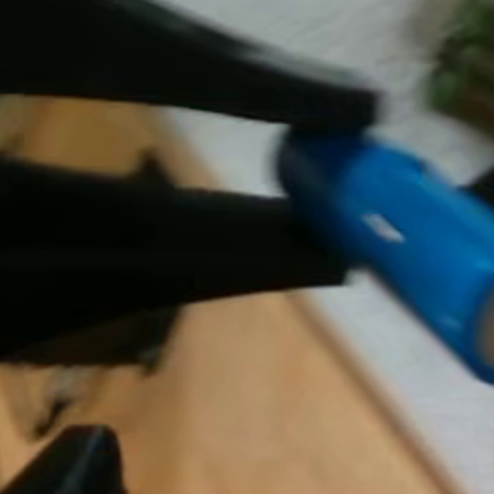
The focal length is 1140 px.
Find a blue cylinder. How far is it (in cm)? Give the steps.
Location: (493, 293)
Opposite edges: (388, 285), (467, 195)
Span in the image = √((467 − 388)² + (285 − 195)²) = 120 px
Real span ≈ 1.6 cm
Depth = focal length × real span ÷ span in the image = 1140 × 1.6 ÷ 120 = 15.2 cm
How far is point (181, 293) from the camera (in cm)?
17.6
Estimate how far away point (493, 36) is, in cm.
33.4
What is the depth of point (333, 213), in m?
0.17
